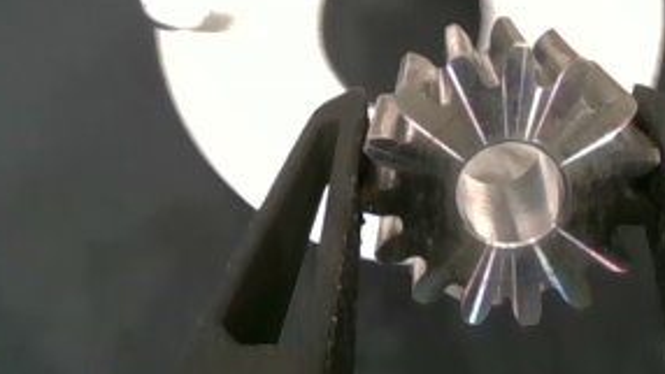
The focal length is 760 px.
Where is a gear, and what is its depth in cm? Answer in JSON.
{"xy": [505, 145], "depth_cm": 10.5}
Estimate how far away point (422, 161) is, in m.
0.106
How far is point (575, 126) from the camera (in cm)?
10.5
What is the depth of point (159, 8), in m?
0.202
